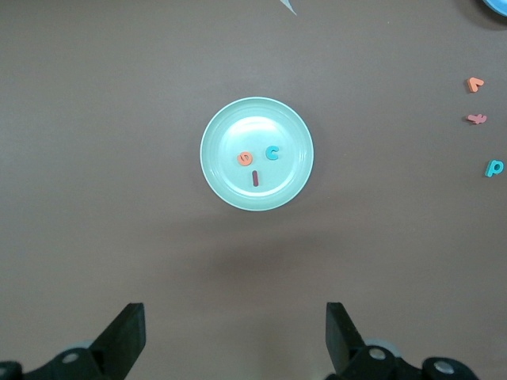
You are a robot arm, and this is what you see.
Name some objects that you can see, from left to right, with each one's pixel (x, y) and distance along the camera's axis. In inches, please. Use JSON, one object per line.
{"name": "orange round number piece", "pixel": [245, 158], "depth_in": 21.7}
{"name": "blue plate", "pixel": [257, 153], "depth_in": 21.7}
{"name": "light blue pointed piece", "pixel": [270, 151], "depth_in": 21.6}
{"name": "light blue pointed piece", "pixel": [494, 167], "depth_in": 22.2}

